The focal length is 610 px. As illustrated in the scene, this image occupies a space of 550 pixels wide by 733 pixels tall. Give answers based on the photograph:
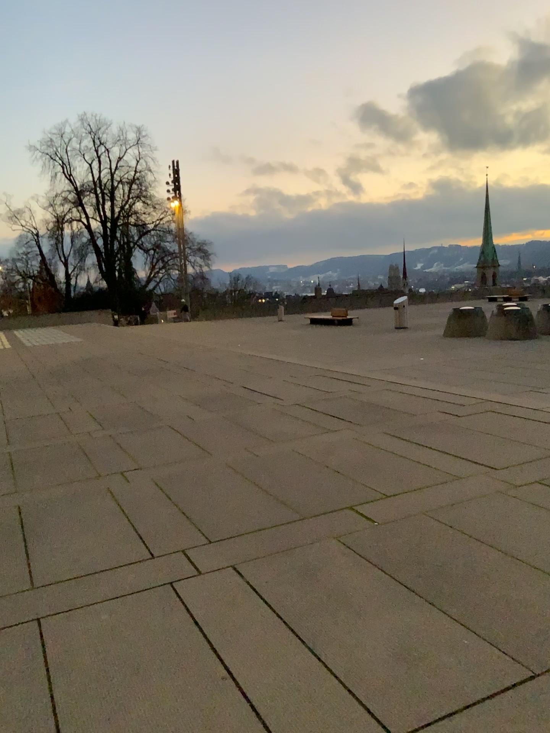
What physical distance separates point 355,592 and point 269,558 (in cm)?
68

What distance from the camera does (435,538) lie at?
3.96 meters

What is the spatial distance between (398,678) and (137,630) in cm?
133

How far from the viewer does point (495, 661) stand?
2711mm

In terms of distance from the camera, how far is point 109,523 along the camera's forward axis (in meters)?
4.54

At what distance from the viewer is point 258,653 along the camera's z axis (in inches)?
113

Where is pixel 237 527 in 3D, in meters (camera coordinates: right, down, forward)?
(-0.26, 1.21, 4.37)

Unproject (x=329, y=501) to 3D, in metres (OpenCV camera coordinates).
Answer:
(0.43, 1.11, 4.75)

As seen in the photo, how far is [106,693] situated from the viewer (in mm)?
2662

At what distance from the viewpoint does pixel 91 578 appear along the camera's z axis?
3721 mm

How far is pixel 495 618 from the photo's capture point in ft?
9.92

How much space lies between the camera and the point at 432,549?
12.5 ft

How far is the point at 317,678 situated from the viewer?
267cm

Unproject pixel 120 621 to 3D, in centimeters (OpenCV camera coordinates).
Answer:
(-81, 139, 322)
